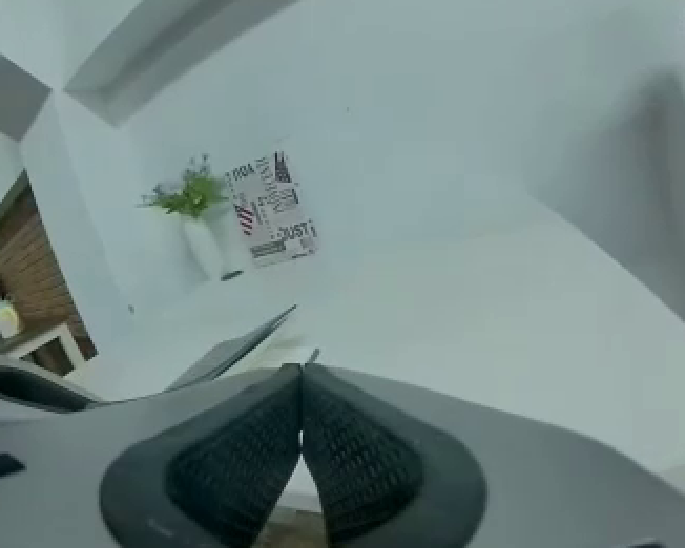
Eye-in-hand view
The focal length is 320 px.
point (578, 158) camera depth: 549 millimetres
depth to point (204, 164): 701 millimetres
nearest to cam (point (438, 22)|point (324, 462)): point (324, 462)
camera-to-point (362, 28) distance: 546 millimetres
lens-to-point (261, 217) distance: 734 millimetres
